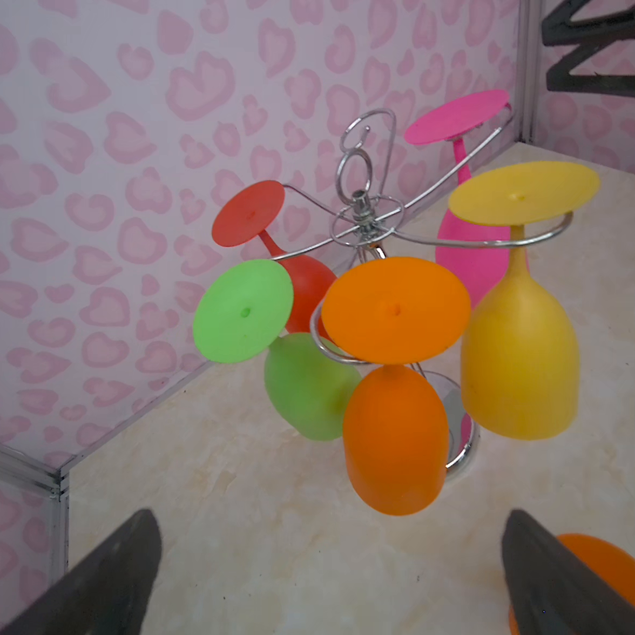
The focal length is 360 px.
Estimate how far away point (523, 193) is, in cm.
21.1
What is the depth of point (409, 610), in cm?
38.3
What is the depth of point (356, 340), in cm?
17.6
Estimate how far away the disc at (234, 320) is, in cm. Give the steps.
True size ≈ 7.5 cm
Opposite edges: (201, 353), (285, 270)
Apparent size = √((285 − 201)² + (353 − 270)²) = 118 px
Distance = focal length × true size / apparent size = 360 × 7.5 / 118 = 22.9 cm
